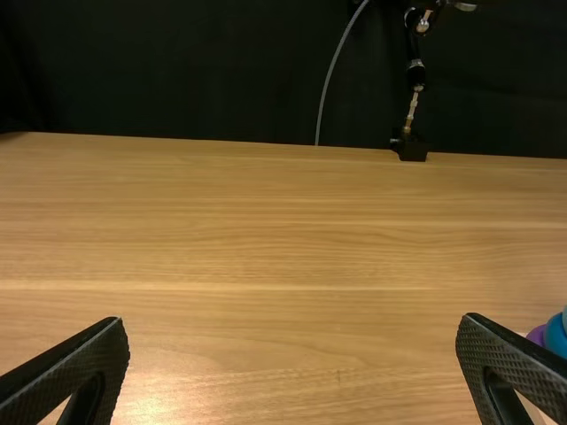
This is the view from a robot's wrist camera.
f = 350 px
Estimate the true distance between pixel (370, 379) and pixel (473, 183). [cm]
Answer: 40.7 cm
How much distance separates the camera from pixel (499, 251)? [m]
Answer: 0.389 m
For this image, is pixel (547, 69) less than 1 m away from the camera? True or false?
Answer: True
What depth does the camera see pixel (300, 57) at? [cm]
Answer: 63.0 cm
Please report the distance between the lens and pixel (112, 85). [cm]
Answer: 63.5 cm
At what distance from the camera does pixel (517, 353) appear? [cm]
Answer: 6.4 cm
